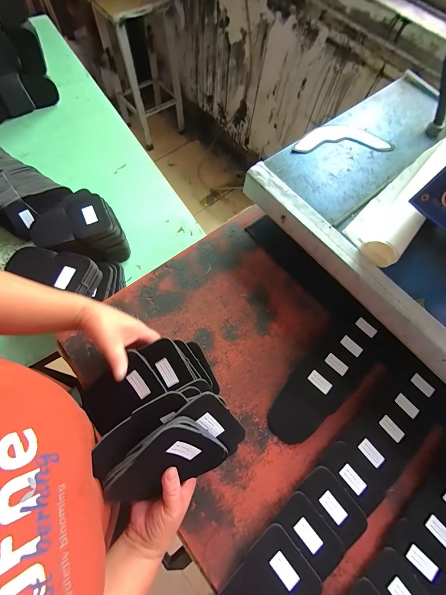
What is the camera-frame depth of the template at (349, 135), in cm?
50.8
